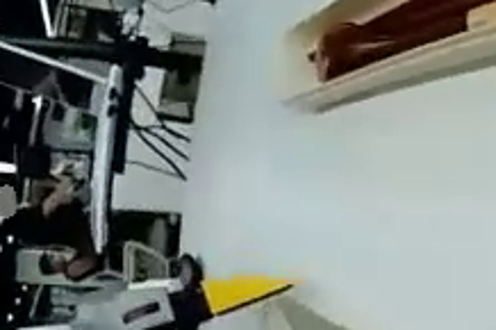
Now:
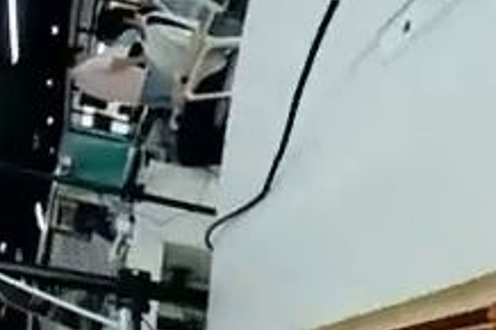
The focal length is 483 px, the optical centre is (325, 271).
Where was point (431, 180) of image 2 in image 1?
out of view
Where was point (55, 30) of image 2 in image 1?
out of view
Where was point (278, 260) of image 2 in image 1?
out of view
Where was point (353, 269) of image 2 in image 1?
out of view
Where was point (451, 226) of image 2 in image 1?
out of view
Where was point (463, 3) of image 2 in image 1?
out of view
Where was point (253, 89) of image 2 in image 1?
out of view
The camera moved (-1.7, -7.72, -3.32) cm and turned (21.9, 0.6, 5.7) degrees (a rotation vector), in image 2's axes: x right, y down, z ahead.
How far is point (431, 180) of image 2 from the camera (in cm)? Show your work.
Match in image 1: out of view, so can't triangulate
Depth ≈ 28.0 cm
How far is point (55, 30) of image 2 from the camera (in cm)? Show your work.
Match in image 1: out of view, so can't triangulate
Depth ≈ 474.2 cm
